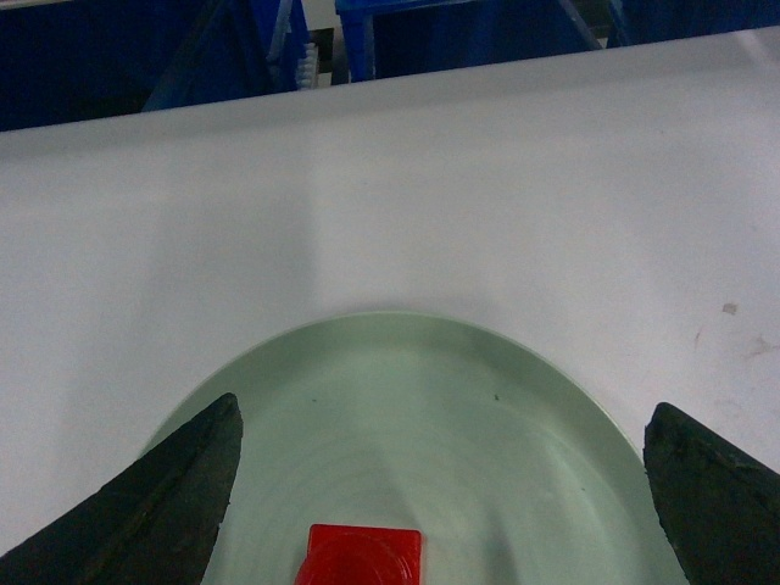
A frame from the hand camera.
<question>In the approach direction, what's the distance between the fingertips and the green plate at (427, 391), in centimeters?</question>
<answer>6.6 cm forward.</answer>
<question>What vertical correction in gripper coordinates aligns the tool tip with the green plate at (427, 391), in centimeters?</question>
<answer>Go 4.9 cm down.</answer>
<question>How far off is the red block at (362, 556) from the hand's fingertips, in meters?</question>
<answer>I estimate 0.048 m.</answer>
